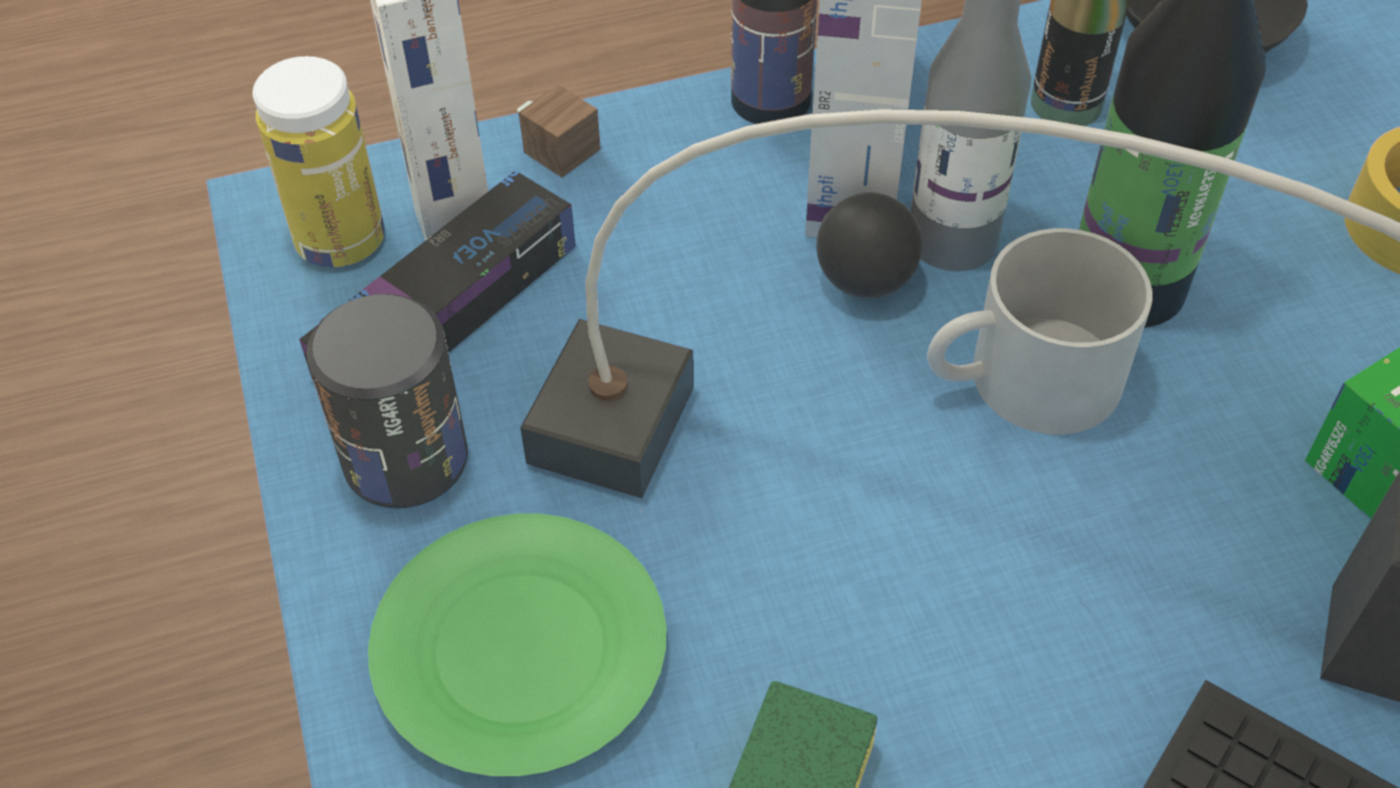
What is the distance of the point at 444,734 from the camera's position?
2.659 feet

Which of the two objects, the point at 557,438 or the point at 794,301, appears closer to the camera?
the point at 557,438

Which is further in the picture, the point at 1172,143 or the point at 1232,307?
the point at 1232,307

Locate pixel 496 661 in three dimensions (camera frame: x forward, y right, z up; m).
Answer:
(0.845, -0.109, -0.143)

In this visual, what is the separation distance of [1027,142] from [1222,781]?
484 millimetres

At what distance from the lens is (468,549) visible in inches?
34.64

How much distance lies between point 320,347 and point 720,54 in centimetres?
162.0

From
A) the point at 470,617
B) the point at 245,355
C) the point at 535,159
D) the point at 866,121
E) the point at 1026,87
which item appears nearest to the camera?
the point at 866,121

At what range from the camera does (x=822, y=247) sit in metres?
0.979

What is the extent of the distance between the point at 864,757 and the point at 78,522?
1.350 metres

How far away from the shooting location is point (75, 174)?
2.223 metres

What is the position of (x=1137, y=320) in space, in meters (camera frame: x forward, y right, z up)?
(0.889, 0.247, 0.041)

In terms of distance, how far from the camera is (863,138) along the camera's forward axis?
96.8 centimetres

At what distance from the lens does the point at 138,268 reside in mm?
2110

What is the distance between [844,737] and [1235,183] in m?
0.514

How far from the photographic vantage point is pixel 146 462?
6.271ft

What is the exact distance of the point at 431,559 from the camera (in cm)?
87.4
